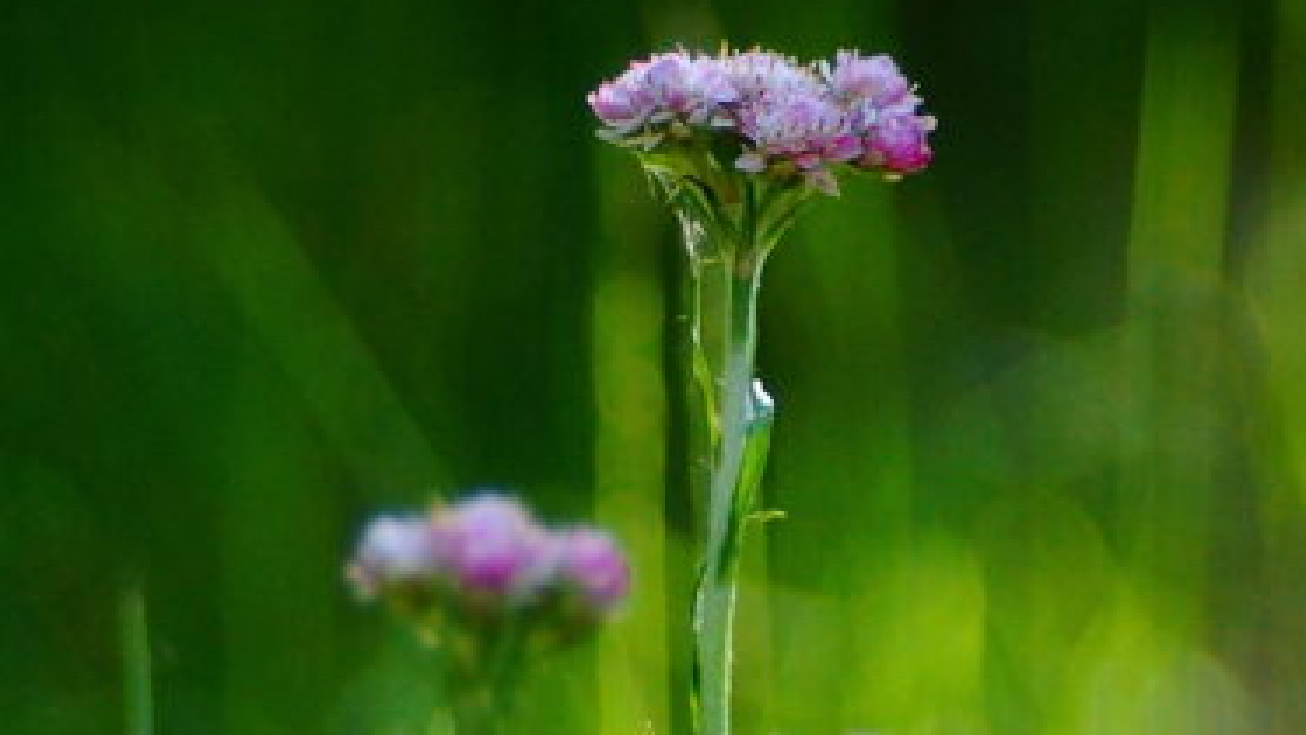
The small flower bud at (x=488, y=572) sits 29.6 cm from the camera.
In real life, the clump of pink blossom at (x=768, y=117) is about 2.4 cm long.
From one end to the other, the small flower bud at (x=488, y=572) is roughly 1.8 cm.
distance from the small flower bud at (x=488, y=572) to the clump of pink blossom at (x=768, y=117) is roughly 4.4 cm
